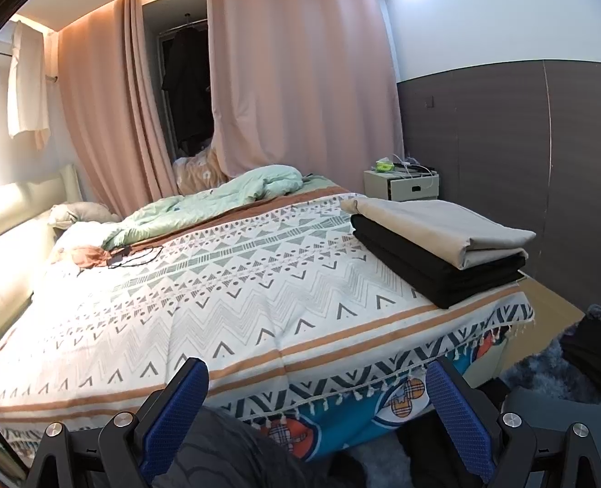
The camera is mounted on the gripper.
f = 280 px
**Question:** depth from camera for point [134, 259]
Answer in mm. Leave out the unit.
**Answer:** 1052

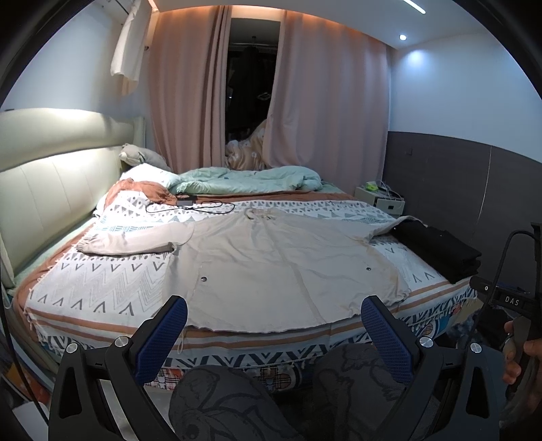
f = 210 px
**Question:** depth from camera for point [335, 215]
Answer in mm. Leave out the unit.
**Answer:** 1055

